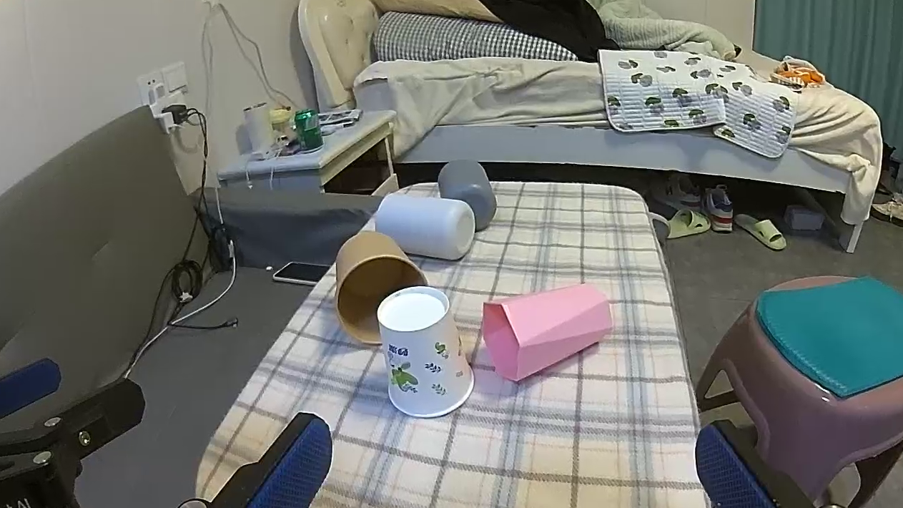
Query: Is the pink cup seen at [546, 330] narrow enough to fit in a gripper that opens to 3 centimeters?
Result: no
Query: Is the white floral cup seen at [425, 353] less wide than 10 centimeters?
Result: yes
Query: What displacement of the white floral cup seen at [425, 353], in camera-frame left/right, up/down and forward/back, would make it coincide with the pink cup seen at [546, 330]? Give it in cm. Roughly is fine.
Result: right 9 centimeters, up 1 centimeter and forward 3 centimeters
